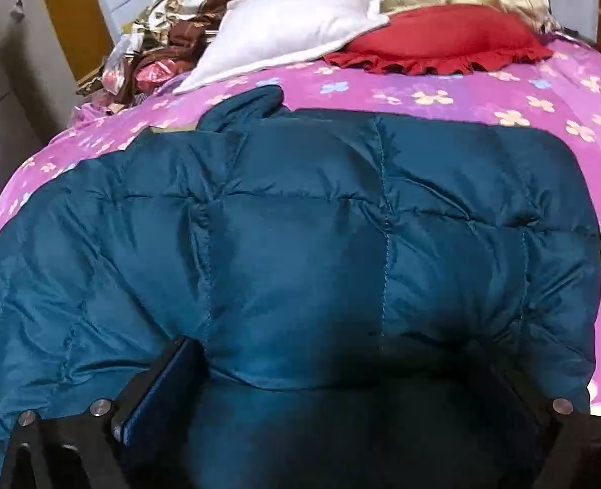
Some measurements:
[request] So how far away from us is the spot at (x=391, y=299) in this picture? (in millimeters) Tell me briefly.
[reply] Approximately 102 millimetres.
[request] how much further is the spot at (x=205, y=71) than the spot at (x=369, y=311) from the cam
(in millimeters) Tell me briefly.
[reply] About 435 millimetres further away.
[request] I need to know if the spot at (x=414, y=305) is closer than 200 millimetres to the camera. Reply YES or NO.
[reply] YES
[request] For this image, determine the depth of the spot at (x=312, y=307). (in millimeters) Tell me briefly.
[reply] Somewhere near 103 millimetres.
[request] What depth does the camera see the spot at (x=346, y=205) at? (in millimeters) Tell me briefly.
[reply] I'd say 112 millimetres.
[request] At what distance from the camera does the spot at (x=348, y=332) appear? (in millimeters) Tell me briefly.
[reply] I'd say 101 millimetres.
